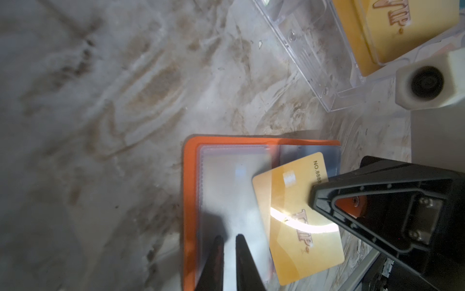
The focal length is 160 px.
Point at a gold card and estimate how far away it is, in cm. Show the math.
Pixel: (306, 245)
Edge pixels: (286, 164), (315, 273)
Size in the image = √((315 - 286)² + (273 - 164)²) = 113 px
Real size ≈ 8.1 cm
Distance from the camera = focal length · real size / size in the image = 160 · 8.1 / 113 = 11.5 cm
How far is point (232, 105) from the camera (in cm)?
10.2
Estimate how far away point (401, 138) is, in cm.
34.4
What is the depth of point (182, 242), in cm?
9.2
